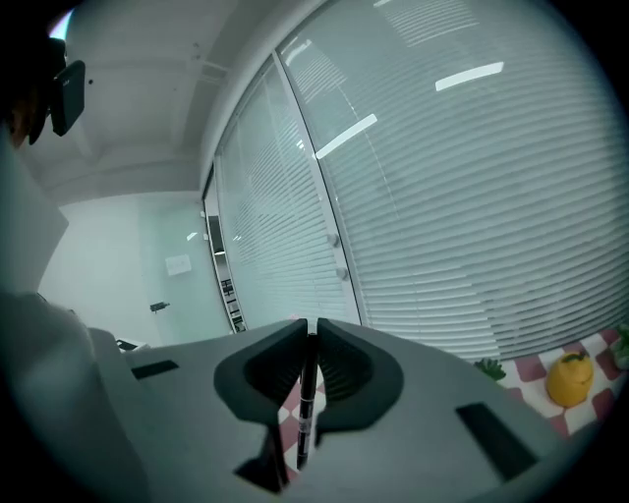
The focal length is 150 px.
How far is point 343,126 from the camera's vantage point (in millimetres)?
360

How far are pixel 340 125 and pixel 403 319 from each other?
1.904 feet

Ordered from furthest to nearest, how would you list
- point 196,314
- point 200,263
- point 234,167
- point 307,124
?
point 200,263, point 196,314, point 234,167, point 307,124

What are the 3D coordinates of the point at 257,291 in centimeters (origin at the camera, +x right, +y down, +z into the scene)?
(-35.7, 25.9, 85.5)

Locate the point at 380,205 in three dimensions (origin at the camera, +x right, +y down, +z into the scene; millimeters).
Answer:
(160, -107, 344)

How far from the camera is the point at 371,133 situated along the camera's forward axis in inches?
12.49

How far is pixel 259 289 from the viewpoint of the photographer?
0.83 m

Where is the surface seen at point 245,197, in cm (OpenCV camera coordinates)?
(-42.8, -30.7, 81.7)

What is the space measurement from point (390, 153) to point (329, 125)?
22.6cm

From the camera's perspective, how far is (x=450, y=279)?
25.9 cm

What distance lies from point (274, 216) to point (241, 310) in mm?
952

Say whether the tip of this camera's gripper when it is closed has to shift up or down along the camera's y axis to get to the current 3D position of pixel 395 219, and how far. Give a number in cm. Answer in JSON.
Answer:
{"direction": "up", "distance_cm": 12.3}

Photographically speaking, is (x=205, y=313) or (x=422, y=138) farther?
(x=205, y=313)

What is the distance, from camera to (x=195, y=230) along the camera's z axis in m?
1.68

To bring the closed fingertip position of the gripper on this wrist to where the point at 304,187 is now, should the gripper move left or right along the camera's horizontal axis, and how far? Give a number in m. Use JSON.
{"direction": "left", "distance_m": 0.036}

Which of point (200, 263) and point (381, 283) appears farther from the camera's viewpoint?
point (200, 263)

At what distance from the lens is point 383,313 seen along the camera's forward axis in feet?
1.24

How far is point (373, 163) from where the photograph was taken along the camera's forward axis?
0.33m

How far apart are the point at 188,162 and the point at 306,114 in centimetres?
249.3

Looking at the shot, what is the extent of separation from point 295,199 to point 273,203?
0.483ft

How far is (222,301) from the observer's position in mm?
1745

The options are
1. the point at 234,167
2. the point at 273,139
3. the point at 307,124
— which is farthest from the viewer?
the point at 234,167

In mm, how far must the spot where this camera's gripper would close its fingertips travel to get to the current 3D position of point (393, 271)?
313

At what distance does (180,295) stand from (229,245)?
114.1 centimetres

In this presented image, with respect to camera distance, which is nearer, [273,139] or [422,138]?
[422,138]

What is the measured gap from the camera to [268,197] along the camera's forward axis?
65.0 centimetres

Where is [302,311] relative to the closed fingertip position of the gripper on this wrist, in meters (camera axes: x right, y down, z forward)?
(-0.053, 0.214, 0.493)
